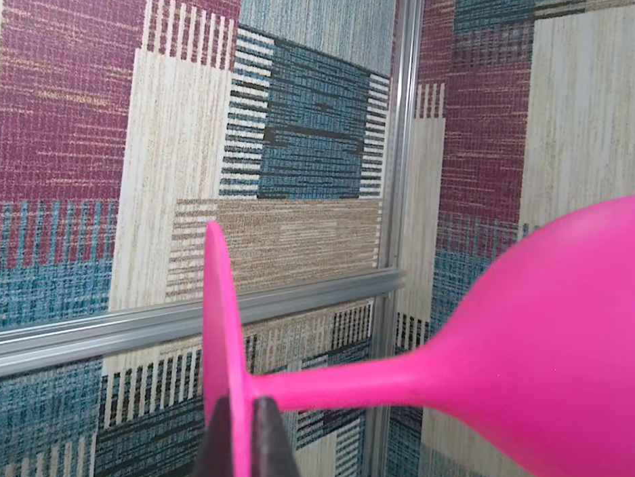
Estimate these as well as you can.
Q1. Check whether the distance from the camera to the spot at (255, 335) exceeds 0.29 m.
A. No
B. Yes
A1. B. Yes

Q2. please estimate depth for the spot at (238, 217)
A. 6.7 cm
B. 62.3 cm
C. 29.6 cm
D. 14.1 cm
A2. B. 62.3 cm

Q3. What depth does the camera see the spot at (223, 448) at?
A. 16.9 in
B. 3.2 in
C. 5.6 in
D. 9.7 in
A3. B. 3.2 in

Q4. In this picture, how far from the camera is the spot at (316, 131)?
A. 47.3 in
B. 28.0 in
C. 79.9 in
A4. B. 28.0 in

